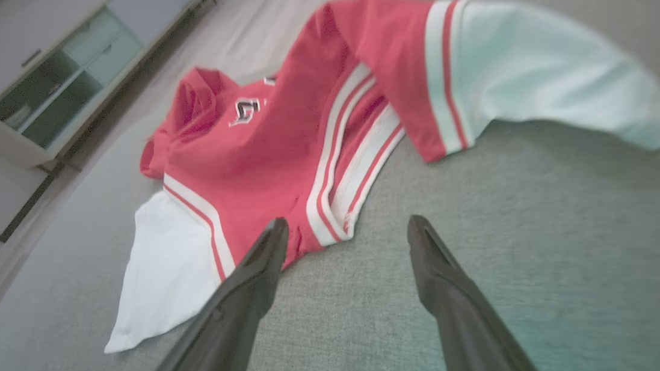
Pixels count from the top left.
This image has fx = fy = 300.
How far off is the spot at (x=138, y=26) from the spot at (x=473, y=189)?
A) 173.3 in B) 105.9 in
B
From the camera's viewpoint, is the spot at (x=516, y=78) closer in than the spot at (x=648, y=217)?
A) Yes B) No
B
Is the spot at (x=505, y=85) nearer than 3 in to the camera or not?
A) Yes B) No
B
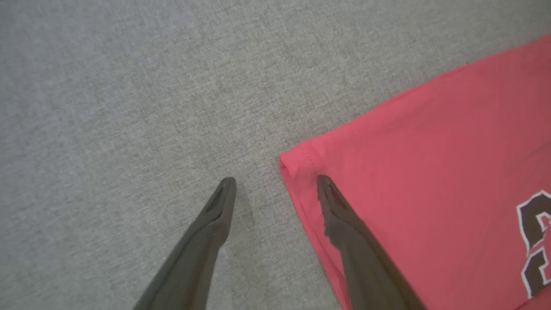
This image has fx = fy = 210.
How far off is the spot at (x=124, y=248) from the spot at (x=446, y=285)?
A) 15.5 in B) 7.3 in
B
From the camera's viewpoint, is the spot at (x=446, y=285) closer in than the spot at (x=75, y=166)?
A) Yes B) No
B
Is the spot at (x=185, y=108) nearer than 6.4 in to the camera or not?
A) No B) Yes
B
